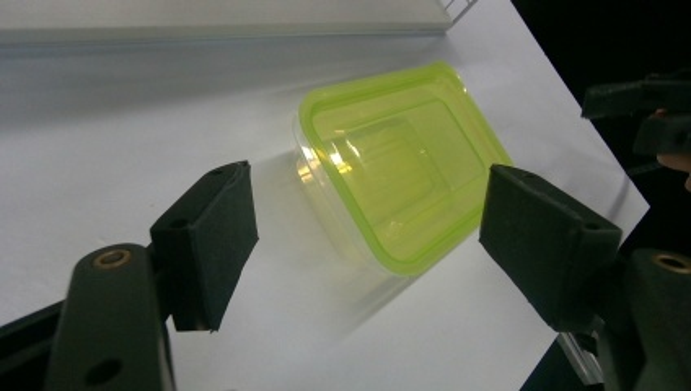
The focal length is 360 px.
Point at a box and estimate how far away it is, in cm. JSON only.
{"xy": [403, 166], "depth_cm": 26.9}
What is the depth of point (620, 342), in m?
0.068
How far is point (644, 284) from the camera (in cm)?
6.2
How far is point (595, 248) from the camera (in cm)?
7.3
